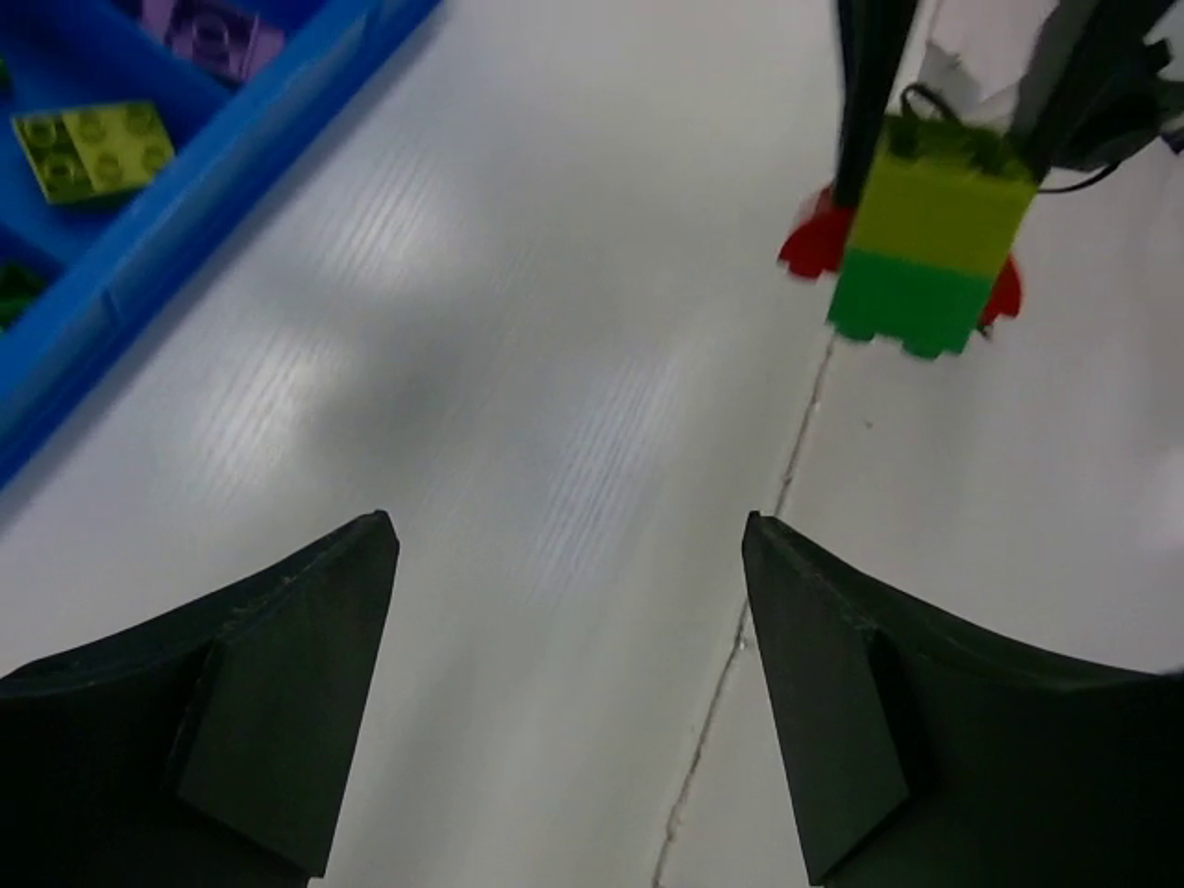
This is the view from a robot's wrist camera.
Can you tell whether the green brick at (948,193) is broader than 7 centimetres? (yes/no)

No.

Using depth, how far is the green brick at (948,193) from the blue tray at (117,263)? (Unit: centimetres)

Around 22.8 centimetres.

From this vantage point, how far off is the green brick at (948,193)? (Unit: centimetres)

15.0 centimetres.

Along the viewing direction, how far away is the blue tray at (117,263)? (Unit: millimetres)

Maybe 217 millimetres.

